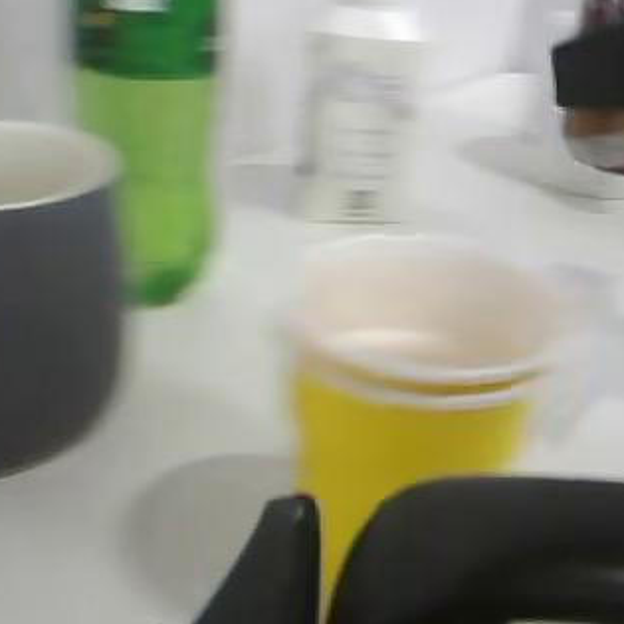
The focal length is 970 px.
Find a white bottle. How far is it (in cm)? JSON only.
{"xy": [367, 44], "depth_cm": 45.5}
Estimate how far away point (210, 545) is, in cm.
27.0
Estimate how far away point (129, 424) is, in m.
0.32
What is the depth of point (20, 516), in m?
0.28
